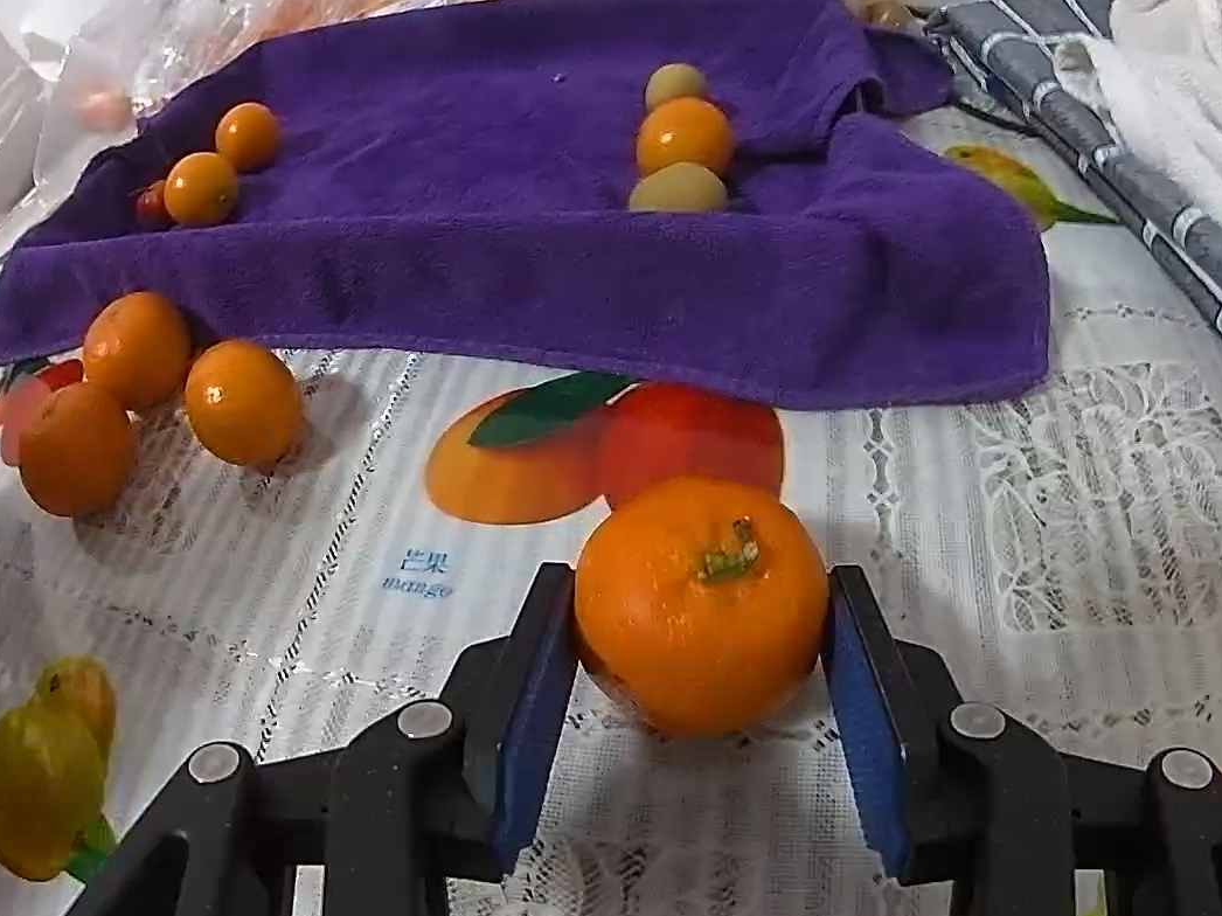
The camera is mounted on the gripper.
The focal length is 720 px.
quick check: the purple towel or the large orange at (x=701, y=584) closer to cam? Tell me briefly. The large orange, I think.
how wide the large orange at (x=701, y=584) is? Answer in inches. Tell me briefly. Looks like 1.5 inches.
